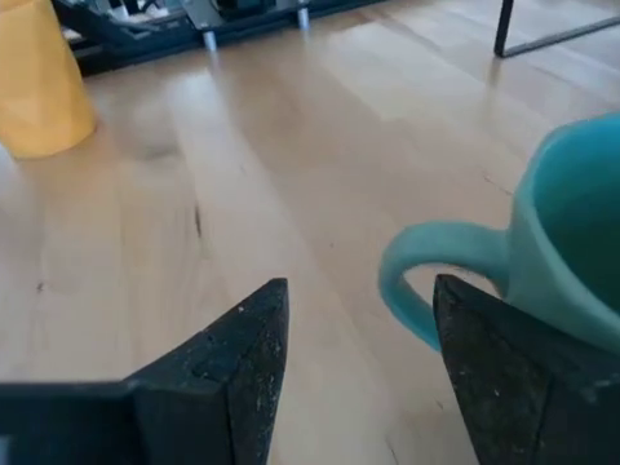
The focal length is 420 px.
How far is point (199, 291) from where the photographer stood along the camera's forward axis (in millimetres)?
208

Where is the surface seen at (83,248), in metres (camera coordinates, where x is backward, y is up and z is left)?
(-0.244, -0.009, 0.130)

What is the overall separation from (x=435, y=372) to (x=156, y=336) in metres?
0.122

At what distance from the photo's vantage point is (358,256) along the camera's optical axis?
211 mm

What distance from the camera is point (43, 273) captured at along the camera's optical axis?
0.233 metres

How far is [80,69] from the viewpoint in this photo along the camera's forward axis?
0.431m

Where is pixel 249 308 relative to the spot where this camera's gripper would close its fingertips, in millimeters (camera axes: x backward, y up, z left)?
(22, 3, 26)

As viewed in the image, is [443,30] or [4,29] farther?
[443,30]

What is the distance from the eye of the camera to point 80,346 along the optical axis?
19.3cm

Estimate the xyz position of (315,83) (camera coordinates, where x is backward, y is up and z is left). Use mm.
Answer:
(-363, 128, -5)

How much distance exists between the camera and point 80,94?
1.076 feet

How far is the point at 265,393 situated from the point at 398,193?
0.180 metres

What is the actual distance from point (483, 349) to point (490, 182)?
182 mm

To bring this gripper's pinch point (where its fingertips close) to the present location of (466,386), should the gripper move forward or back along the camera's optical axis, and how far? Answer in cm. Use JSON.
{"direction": "back", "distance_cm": 2.2}

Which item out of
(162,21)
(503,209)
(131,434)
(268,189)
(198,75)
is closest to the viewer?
(131,434)

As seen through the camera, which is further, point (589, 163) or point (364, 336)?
point (364, 336)

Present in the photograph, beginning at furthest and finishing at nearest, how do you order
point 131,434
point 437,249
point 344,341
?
1. point 344,341
2. point 437,249
3. point 131,434

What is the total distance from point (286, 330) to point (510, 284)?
0.052 meters

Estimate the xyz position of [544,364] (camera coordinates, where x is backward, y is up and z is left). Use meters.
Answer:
(-0.062, -0.020, -0.035)

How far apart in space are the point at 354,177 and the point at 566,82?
0.191m

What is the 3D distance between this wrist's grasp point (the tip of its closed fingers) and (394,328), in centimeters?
7.6

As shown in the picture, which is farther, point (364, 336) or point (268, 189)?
point (268, 189)

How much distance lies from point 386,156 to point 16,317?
224 mm

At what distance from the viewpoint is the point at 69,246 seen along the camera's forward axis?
0.247m

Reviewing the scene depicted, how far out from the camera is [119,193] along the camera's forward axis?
0.922 ft

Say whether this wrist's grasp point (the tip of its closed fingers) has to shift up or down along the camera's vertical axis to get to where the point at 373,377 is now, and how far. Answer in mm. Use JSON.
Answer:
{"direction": "down", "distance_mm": 38}

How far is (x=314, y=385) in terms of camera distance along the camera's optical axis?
6.46 inches
